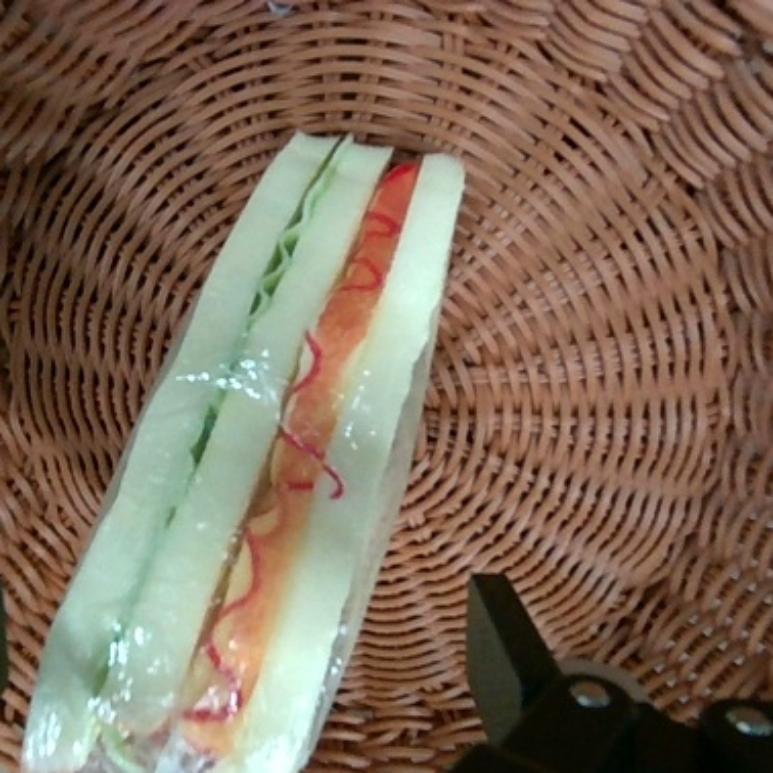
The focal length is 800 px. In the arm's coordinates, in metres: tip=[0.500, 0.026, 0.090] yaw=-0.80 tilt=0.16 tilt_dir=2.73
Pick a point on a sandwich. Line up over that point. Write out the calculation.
Sandwich: at (293, 444)
Where the gripper would land: (280, 585)
Gap right in the image ≈ 0.002 m
Gap up in the image ≈ 0.030 m
Image right, in the arm's axes = (cos(yaw), sin(yaw)) = (cos(-0.80), sin(-0.80)) = (0.697, -0.717)
Image up, in the arm's axes = (-sin(yaw), cos(yaw)) = (0.717, 0.697)
Move = gap right * image right + gap up * image up = 0.002 * (0.697, -0.717) + 0.030 * (0.717, 0.697) = (0.023, 0.019) m
Target = tip + move = (0.500, 0.026) + (0.023, 0.019) = (0.523, 0.045) m
Length of the move = sqrt(0.023^2 + 0.019^2) = 0.030 m
Already lined up (within 0.02 m)? 0.030 >= 0.02, so no
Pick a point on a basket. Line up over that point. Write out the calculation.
Basket: at (663, 240)
Where the gripper would land: (280, 585)
Gap right in the image ≈ 0.089 m
Gap up in the image ≈ 0.064 m
Image right, in the arm's axes = (cos(yaw), sin(yaw)) = (cos(-0.80), sin(-0.80)) = (0.697, -0.717)
Image up, in the arm's axes = (-sin(yaw), cos(yaw)) = (0.717, 0.697)
Move = gap right * image right + gap up * image up = 0.089 * (0.697, -0.717) + 0.064 * (0.717, 0.697) = (0.108, -0.019) m
Target = tip + move = (0.500, 0.026) + (0.108, -0.019) = (0.608, 0.007) m
Length of the move = sqrt(0.108^2 + (-0.019)^2) = 0.110 m
Already lined up (within 0.02 m)? 0.110 >= 0.02, so no
